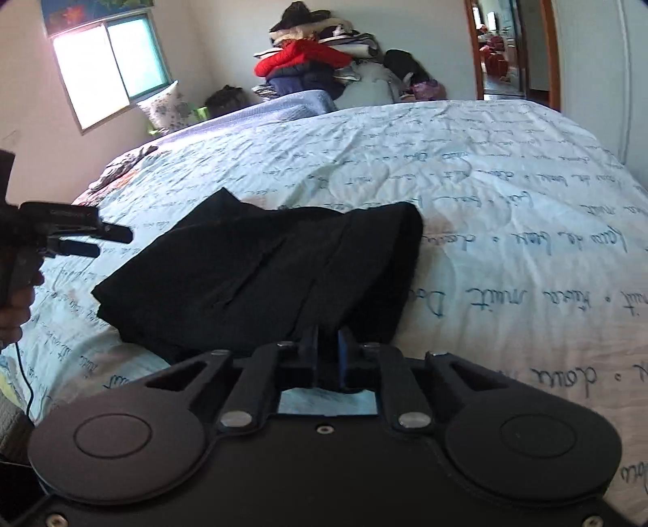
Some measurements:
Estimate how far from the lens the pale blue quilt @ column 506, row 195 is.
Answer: 0.27 m
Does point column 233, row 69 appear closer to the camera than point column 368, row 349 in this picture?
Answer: nope
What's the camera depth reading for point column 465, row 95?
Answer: 2.07 m
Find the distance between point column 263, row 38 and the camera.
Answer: 2.27 m
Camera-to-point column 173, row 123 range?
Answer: 2.17 m
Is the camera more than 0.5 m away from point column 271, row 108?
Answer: yep
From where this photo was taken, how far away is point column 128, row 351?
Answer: 0.22 m
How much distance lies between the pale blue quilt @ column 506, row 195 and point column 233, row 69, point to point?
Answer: 3.27 m
